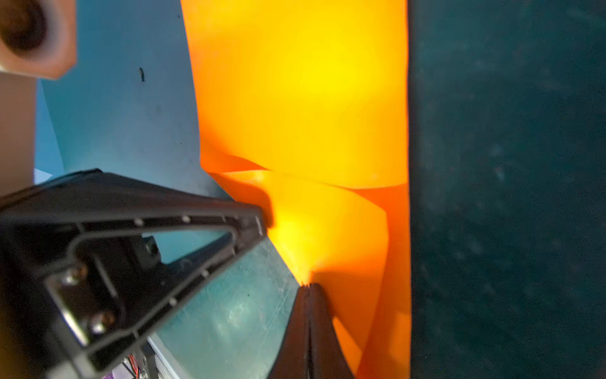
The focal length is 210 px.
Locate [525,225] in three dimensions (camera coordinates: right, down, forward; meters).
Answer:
(0.055, 0.012, 0.053)

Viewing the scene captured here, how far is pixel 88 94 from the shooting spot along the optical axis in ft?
0.784

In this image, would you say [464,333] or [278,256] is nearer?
[464,333]

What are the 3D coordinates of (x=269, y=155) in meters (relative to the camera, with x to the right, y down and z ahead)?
(-0.016, -0.009, 0.094)

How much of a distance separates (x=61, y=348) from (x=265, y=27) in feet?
0.418

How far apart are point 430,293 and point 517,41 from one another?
2.66 inches

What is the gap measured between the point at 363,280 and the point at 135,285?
95mm

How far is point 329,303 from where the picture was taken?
0.294 ft

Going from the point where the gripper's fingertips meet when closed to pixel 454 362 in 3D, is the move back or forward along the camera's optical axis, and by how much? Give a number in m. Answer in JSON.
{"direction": "back", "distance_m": 0.026}

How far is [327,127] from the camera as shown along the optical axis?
76mm

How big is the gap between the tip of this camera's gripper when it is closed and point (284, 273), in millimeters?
16

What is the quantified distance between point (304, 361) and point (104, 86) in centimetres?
27.5

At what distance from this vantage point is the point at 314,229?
0.087 meters

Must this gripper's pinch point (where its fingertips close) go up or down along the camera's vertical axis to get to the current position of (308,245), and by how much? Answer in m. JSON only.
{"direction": "up", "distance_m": 0.023}

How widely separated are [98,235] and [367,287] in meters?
0.098

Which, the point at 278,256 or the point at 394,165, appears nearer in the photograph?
the point at 394,165

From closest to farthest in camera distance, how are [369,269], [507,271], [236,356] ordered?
1. [507,271]
2. [369,269]
3. [236,356]

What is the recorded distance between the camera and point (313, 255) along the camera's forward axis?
90 millimetres

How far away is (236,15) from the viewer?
9.0 cm

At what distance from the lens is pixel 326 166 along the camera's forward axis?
0.079 m

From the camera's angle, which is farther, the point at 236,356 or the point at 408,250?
the point at 236,356

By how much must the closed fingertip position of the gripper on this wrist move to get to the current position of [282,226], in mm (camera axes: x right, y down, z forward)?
(-10, -29, 2)

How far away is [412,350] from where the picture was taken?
0.075 m

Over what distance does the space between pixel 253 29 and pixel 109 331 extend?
0.391 feet

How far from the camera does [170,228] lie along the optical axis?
3.34 inches

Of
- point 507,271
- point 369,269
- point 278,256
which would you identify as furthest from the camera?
point 278,256

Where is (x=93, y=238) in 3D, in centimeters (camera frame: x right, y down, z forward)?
(-7.8, 2.2, 7.8)
